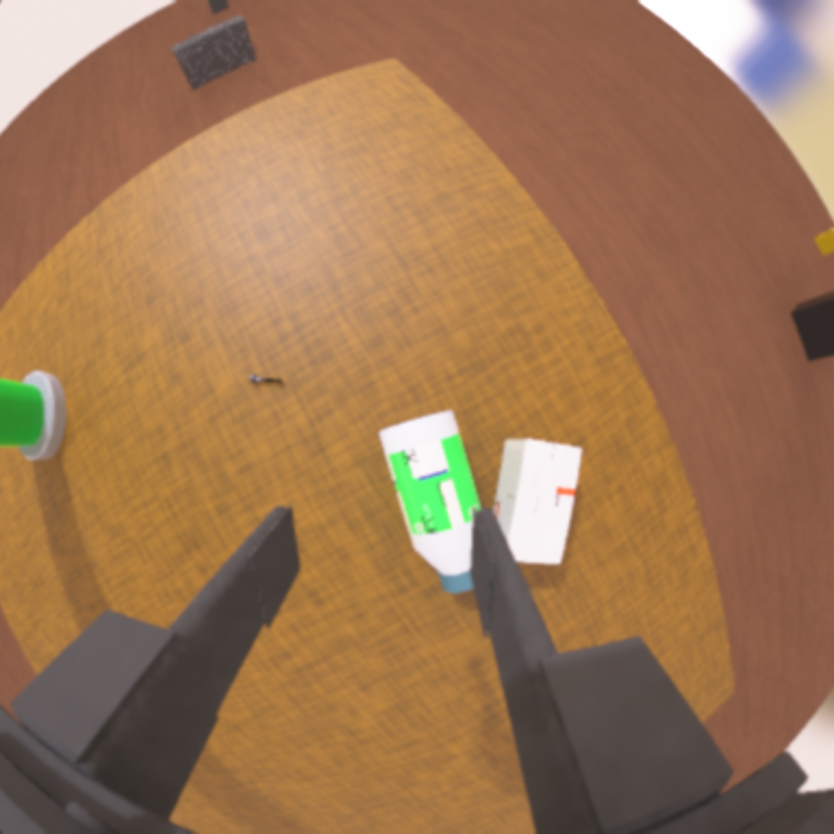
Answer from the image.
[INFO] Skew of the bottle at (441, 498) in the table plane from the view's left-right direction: 74°
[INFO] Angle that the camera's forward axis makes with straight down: 5°
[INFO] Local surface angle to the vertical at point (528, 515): 90°
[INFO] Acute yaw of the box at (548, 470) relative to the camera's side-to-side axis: 80°
